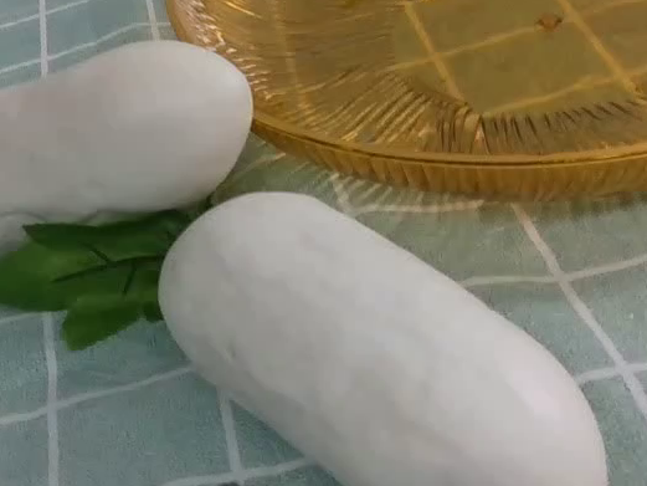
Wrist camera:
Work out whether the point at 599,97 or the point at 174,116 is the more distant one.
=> the point at 599,97
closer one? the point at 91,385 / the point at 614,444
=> the point at 614,444
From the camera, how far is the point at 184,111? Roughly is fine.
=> about 0.29m
